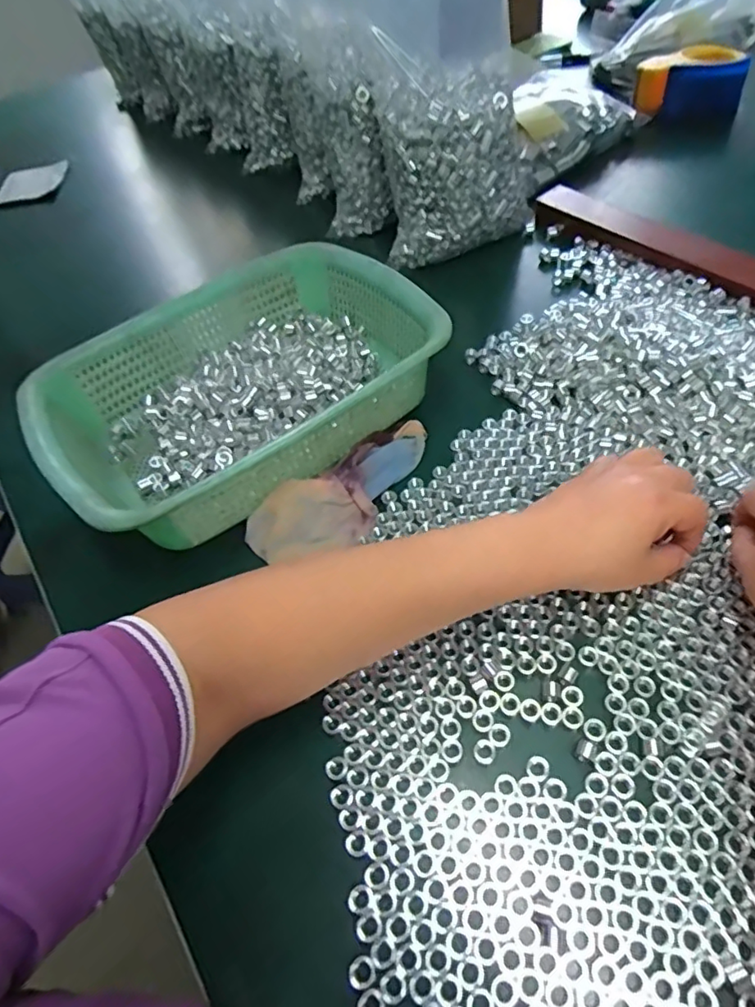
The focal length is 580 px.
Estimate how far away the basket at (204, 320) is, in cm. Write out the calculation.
Edge pixels: (53, 490), (434, 300)
Real span ≈ 34.6 cm
Apparent span = √((434 - 53)² + (490 - 300)²) = 426 px
Depth = focal length · real span / apparent span = 580 · 34.6 / 426 = 47.1 cm
